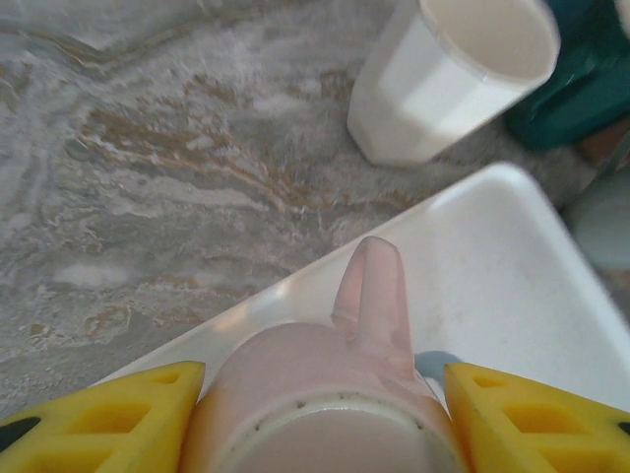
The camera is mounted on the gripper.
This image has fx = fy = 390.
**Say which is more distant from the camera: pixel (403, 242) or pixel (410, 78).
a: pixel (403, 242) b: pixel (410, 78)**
a

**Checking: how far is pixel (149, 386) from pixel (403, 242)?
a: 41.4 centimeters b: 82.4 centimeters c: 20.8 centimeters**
c

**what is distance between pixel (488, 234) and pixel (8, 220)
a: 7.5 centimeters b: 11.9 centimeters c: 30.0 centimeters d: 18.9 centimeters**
c

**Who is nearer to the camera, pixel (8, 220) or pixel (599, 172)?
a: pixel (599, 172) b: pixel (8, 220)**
b

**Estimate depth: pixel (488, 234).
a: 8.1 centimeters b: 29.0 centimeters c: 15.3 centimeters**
b

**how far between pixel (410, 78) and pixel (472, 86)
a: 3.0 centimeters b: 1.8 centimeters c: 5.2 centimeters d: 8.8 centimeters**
a

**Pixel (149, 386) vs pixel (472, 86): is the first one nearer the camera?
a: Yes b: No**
a

